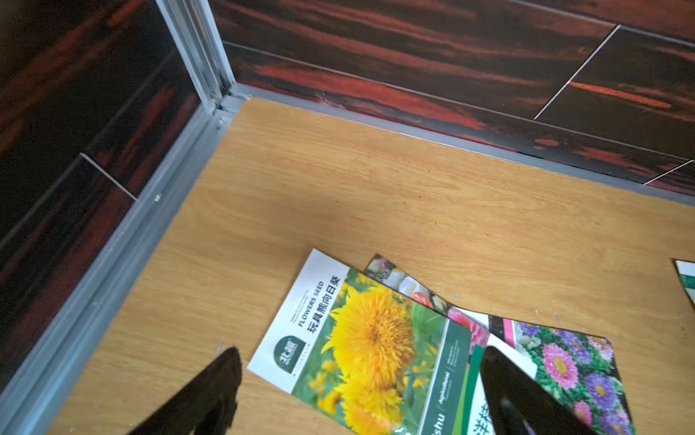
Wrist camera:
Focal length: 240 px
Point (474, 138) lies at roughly 38.1 cm from the camera.
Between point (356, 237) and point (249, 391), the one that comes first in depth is point (249, 391).
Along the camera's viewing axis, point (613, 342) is 25.9 cm out.
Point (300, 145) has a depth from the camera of 33.4 cm.
